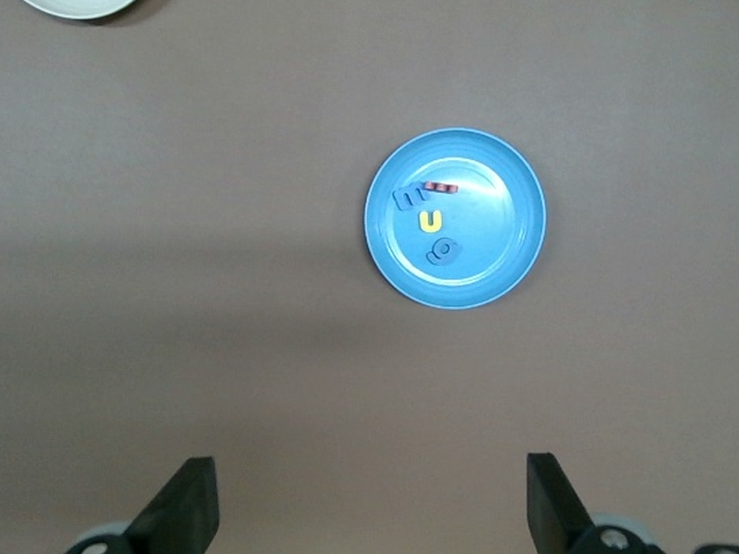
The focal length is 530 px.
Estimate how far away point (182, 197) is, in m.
0.597
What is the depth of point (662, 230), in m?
0.595
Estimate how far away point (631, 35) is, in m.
0.564
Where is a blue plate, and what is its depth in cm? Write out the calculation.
Location: (457, 245)
Edge pixels: (390, 283), (520, 153)
Apparent size = √((520 − 390)² + (283 − 153)²) = 184 px
Actual size ≈ 19.9 cm
Distance from the camera = focal length × actual size / apparent size = 530 × 19.9 / 184 = 57.3 cm
